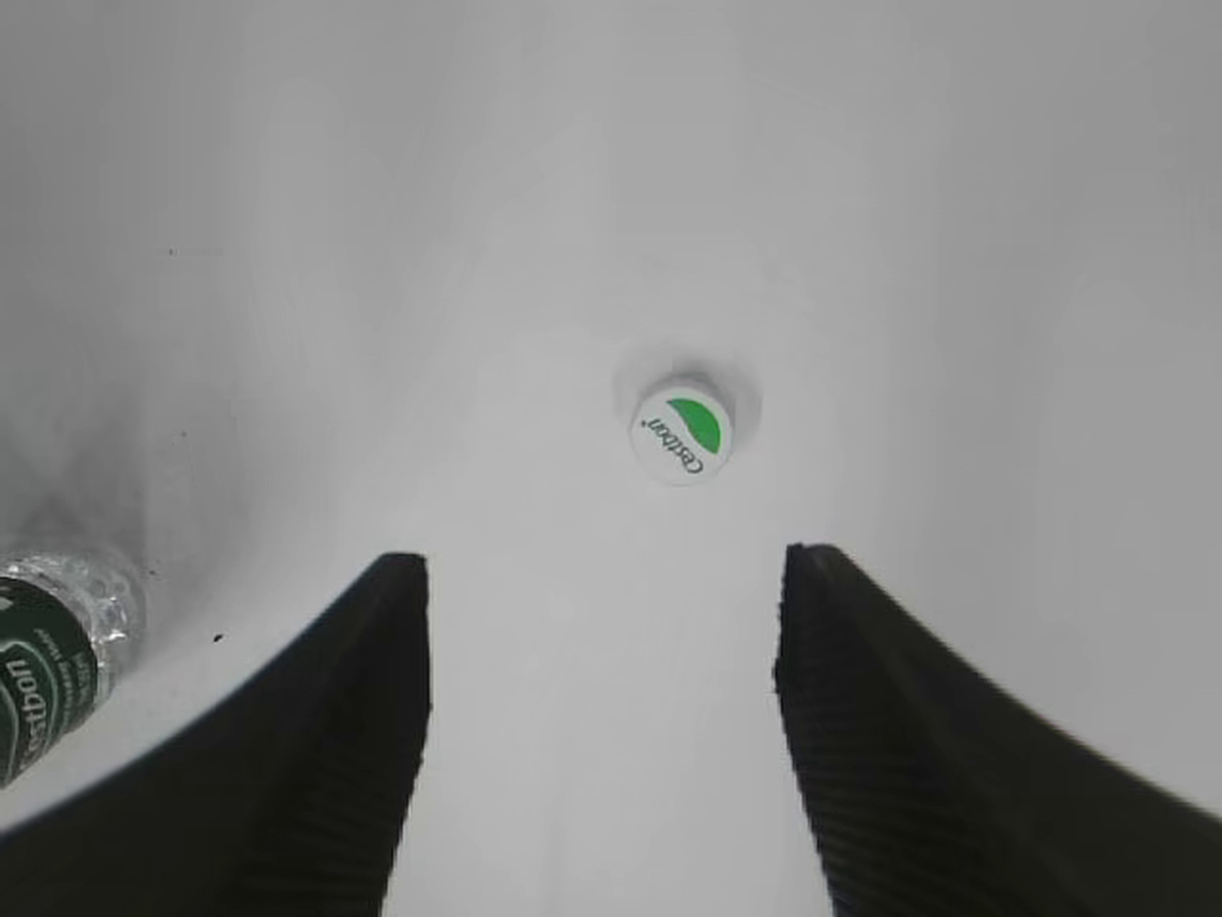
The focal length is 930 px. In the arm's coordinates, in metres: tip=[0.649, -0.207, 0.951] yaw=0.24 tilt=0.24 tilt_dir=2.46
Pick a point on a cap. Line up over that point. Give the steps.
Cap: pixel (682, 432)
Spot straight below the gripper: (676, 382)
Error right in the image ≈ 0.001 m
Error up in the image ≈ -0.016 m
Image right, in the arm's axes = (cos(yaw), sin(yaw)) = (cos(0.24), sin(0.24)) = (0.971, 0.238)
Image up, in the arm's axes = (-sin(yaw), cos(yaw)) = (-0.238, 0.971)
Move = error right × image right + error up × image up = 0.001 × (0.971, 0.238) + (-0.016) × (-0.238, 0.971) = (0.005, -0.015) m
New position = tip + move = (0.649, -0.207) + (0.005, -0.015) = (0.654, -0.222) m
Length of the move = √(0.005² + (-0.015)²) = 0.016 m
Already lined up (within 0.02 m)? 0.016 < 0.02, so yes
